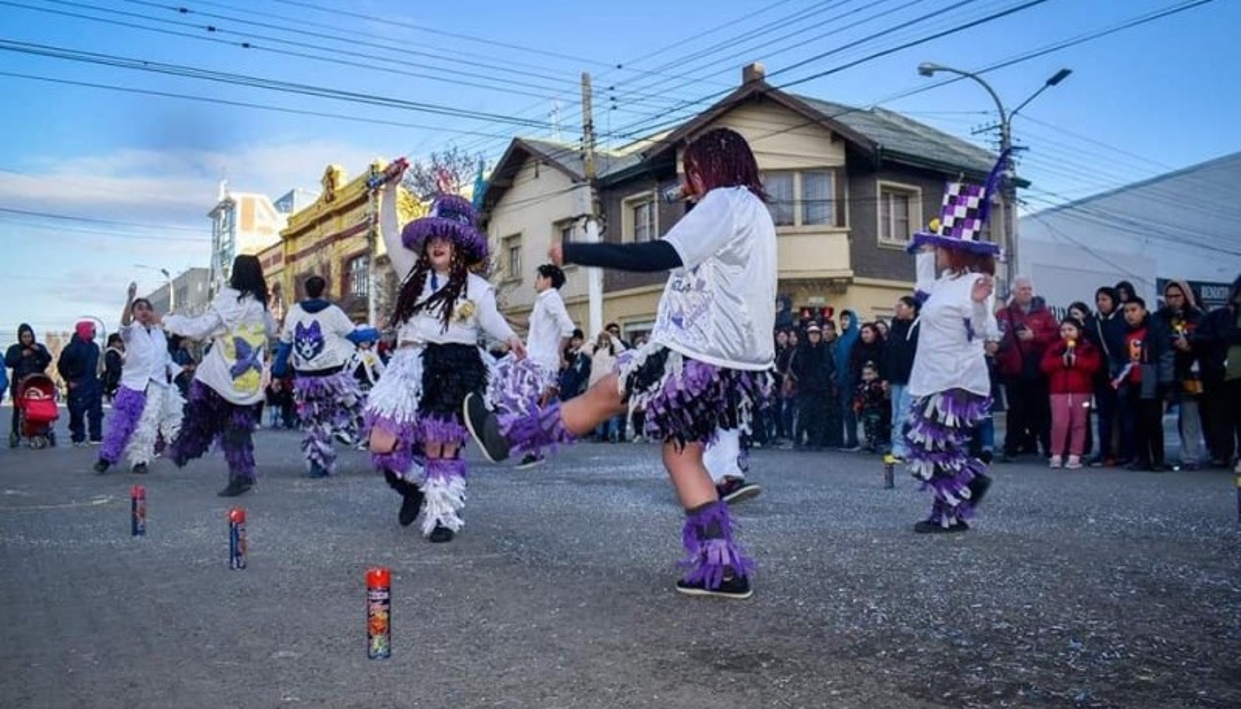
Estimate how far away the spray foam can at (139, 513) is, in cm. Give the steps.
Edges: (138, 485), (138, 536)
Physical size ≈ 31.5 cm
Apparent size = 536 - 485 = 51 px
Focal length ≈ 1010 px
Depth = focal length × physical size / apparent size = 1010 × 31.5 / 51 = 623.8 cm
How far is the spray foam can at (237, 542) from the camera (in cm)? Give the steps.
Edges: (237, 507), (238, 569)
Physical size ≈ 31.3 cm
Apparent size = √((238 - 237)² + (569 - 507)²) = 62 px
Depth = focal length × physical size / apparent size = 1010 × 31.3 / 62 = 509.9 cm
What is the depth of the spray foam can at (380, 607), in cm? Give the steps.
Edges: (379, 567), (378, 659)
Physical size ≈ 30.5 cm
Apparent size = √((379 - 378)² + (659 - 567)²) = 92 px
Depth = focal length × physical size / apparent size = 1010 × 30.5 / 92 = 334.8 cm
